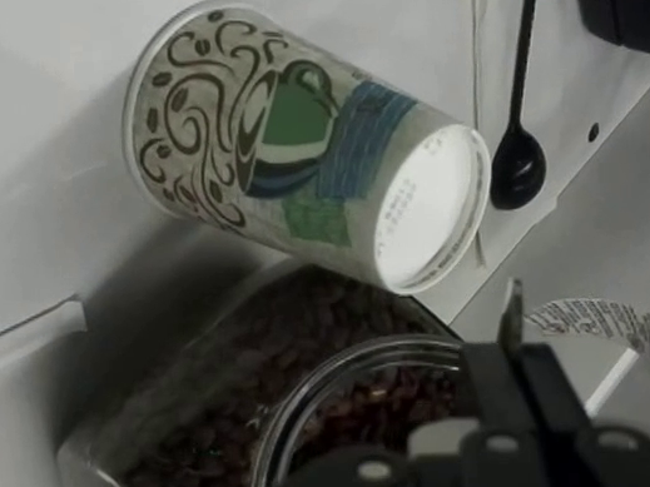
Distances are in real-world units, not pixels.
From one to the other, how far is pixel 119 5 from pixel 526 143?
28.7 cm

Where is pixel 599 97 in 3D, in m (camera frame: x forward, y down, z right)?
(0.602, -0.095, 0.179)

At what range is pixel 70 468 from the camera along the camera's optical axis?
0.34 meters

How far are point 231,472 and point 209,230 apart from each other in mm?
124

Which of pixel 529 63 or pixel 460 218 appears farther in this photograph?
pixel 529 63

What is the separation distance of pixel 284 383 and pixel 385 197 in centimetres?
7.9

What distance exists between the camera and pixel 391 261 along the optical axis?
0.31 meters

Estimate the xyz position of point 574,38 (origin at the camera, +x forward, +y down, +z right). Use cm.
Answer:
(54.7, -12.1, 14.7)

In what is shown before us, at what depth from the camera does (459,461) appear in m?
0.12

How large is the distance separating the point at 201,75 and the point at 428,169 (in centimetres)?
8.7

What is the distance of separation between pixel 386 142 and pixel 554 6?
0.27 metres

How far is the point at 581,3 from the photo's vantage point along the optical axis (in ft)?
1.75

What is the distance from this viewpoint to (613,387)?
534mm

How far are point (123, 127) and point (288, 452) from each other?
135mm

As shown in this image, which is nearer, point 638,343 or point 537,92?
point 638,343

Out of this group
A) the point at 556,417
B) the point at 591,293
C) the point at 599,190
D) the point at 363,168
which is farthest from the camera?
the point at 599,190

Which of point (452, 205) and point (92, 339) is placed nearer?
point (452, 205)

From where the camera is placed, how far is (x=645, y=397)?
525 millimetres

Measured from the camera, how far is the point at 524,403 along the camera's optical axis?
14.3 cm

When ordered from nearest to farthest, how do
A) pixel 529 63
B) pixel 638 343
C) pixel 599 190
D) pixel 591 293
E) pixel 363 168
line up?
pixel 363 168
pixel 638 343
pixel 529 63
pixel 591 293
pixel 599 190

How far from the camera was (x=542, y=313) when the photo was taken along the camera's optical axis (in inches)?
18.13

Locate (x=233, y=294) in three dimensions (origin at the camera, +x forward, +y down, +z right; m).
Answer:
(0.372, 0.021, -0.037)

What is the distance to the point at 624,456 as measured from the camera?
0.12 metres
